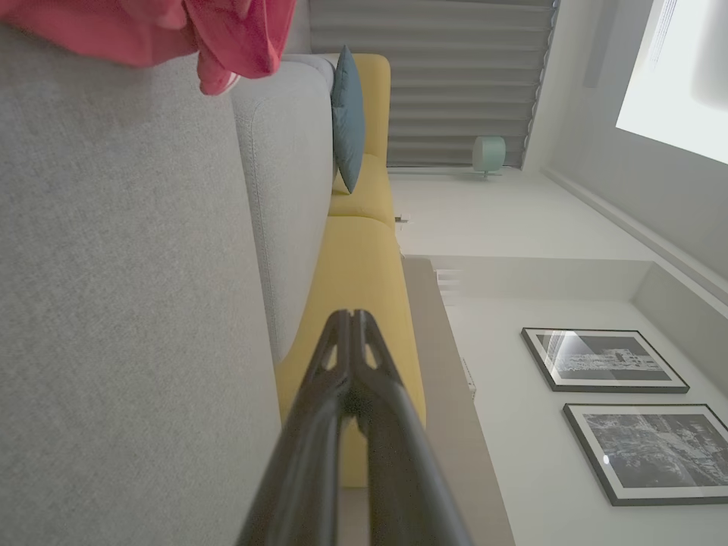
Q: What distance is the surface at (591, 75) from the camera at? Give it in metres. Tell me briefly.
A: It's roughly 3.20 metres from the lens.
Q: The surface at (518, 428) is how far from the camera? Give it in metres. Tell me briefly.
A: 1.46 metres, roughly.
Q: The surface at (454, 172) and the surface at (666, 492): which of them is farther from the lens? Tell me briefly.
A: The surface at (454, 172) is deeper.
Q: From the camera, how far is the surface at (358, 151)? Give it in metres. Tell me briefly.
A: It's 1.88 metres away.
